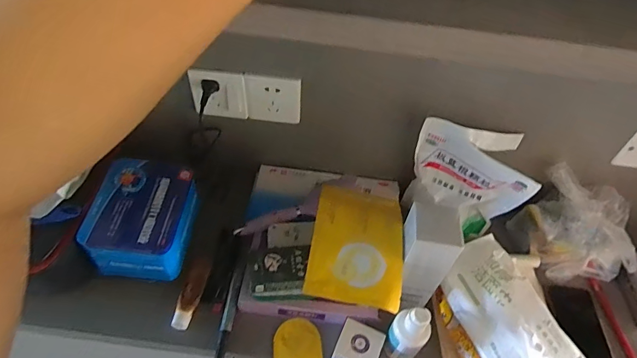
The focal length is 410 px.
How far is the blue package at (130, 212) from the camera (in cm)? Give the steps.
Edge pixels: (82, 221), (194, 221)
Actual size ≈ 16.5 cm
Apparent size = 194 − 82 = 112 px
Depth = focal length × actual size / apparent size = 410 × 16.5 / 112 = 60.4 cm
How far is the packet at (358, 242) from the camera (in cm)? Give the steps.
Edge pixels: (370, 194), (349, 303)
Actual size ≈ 15.2 cm
Apparent size = √((370 − 349)² + (303 − 194)²) = 111 px
Depth = focal length × actual size / apparent size = 410 × 15.2 / 111 = 56.1 cm
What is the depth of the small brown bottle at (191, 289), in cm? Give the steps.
Edge pixels: (205, 256), (177, 330)
Actual size ≈ 12.6 cm
Apparent size = √((205 − 177)² + (330 − 256)²) = 79 px
Depth = focal length × actual size / apparent size = 410 × 12.6 / 79 = 65.4 cm
